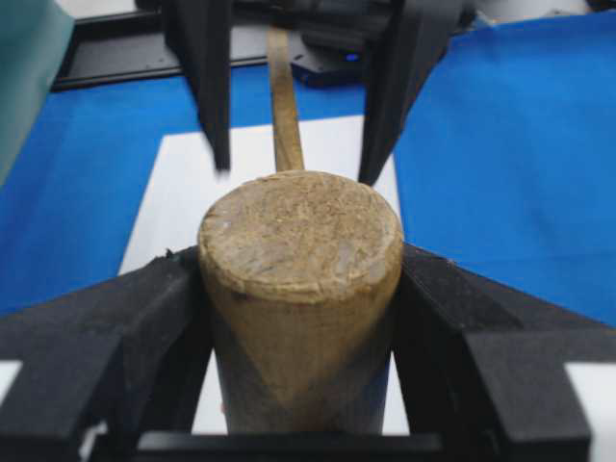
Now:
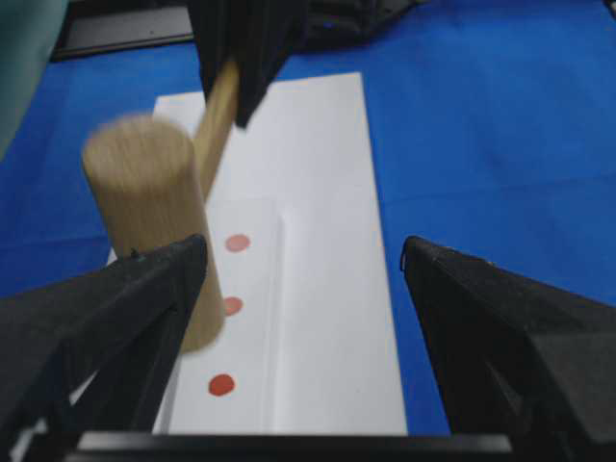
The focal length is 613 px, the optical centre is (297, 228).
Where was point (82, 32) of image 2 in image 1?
[87, 58]
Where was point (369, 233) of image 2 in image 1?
hidden
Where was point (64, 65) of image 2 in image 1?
[66, 97]
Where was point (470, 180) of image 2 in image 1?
[515, 249]
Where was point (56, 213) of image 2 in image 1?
[46, 274]
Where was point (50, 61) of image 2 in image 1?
[51, 91]
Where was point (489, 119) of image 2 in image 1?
[535, 173]
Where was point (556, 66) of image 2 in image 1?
[610, 110]
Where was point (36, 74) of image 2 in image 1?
[34, 107]
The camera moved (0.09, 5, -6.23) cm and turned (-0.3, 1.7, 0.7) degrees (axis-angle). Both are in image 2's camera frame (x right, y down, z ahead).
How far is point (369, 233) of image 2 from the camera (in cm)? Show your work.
In image 1: hidden, so can't triangulate
Depth by eye ≈ 46.8 cm
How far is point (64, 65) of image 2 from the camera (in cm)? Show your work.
In image 1: (66, 97)
Lens distortion: small
With the camera's turn undone = (66, 97) rotated by (0.3, -1.7, -0.7) degrees = (43, 95)
Parallax in y = 95 - 65 = 30 px
Pixels from centre = 95 - 228 = -133 px
Depth = (focal length * move down - pixels from centre * move ahead) / parallax = (613 * 5 - (-133) * (-6.23)) / 30 = (3065 - 828.59) / 30 = 2236.41 / 30 = 74.5 cm
